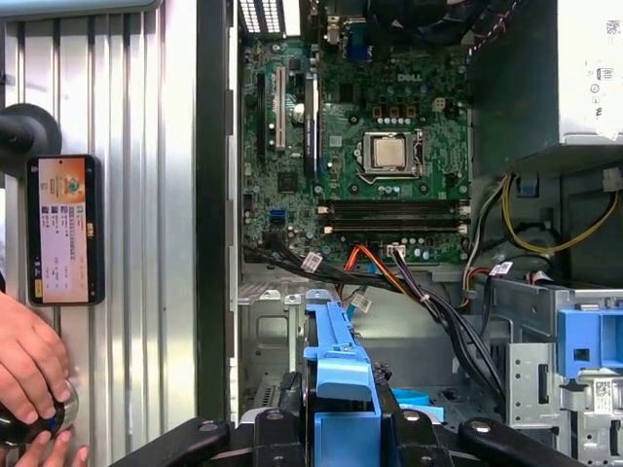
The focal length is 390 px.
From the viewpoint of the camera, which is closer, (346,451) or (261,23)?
(346,451)

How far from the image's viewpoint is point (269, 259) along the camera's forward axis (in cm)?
36.3

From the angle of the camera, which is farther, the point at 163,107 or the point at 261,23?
the point at 163,107

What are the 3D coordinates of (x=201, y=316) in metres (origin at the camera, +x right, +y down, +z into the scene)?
(-0.073, 0.052, 0.256)

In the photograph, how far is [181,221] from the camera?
0.43m

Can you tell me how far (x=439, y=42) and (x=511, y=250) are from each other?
0.23 meters

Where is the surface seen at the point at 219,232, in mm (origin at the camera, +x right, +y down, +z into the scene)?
(-62, -4, 258)

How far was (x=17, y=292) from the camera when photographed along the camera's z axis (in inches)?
16.70

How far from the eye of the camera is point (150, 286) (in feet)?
1.42

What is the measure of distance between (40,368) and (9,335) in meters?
0.05

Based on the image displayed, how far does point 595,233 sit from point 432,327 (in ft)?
0.61

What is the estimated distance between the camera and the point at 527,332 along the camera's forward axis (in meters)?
0.30

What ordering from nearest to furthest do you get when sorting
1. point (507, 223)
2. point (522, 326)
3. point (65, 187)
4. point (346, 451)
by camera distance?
point (346, 451) → point (522, 326) → point (507, 223) → point (65, 187)

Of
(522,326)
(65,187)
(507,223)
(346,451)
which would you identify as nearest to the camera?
(346,451)

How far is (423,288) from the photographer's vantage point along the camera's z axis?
37.0cm

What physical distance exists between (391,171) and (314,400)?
12.56 inches

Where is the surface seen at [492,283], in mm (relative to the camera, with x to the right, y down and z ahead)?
(168, 43, 358)

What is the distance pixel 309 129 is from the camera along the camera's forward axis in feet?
1.14

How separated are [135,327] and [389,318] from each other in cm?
28.6

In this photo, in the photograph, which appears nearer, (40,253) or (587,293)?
(587,293)

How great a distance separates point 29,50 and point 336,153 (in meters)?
0.37

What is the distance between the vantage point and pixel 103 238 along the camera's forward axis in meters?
0.43

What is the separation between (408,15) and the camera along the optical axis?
320 mm
